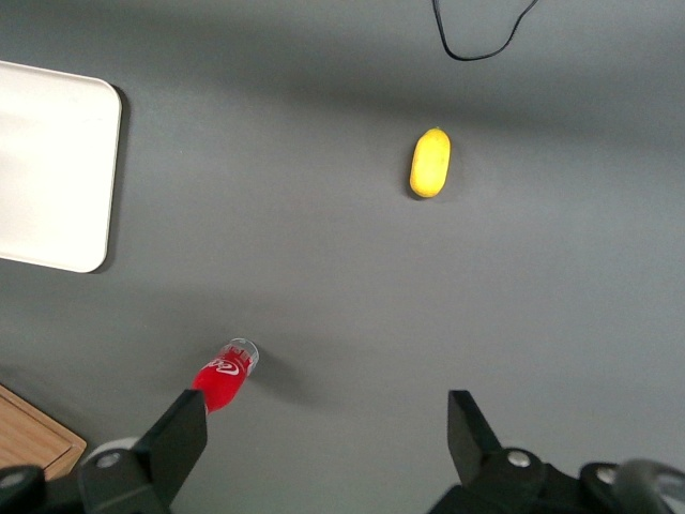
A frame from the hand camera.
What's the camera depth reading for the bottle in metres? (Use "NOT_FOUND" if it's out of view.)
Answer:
0.490
